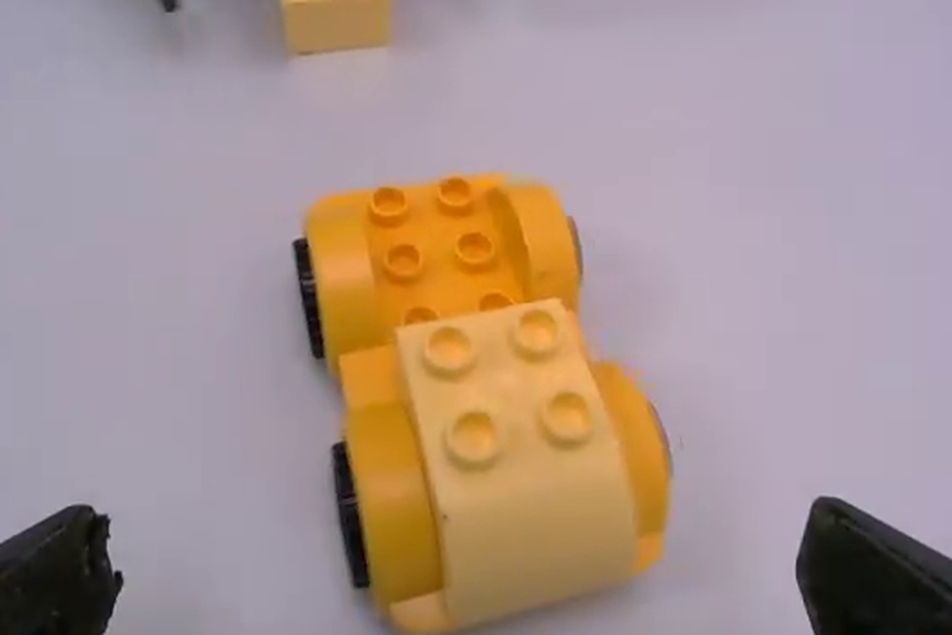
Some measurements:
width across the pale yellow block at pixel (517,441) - 0.031 meters
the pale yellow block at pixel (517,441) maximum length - 0.050 meters
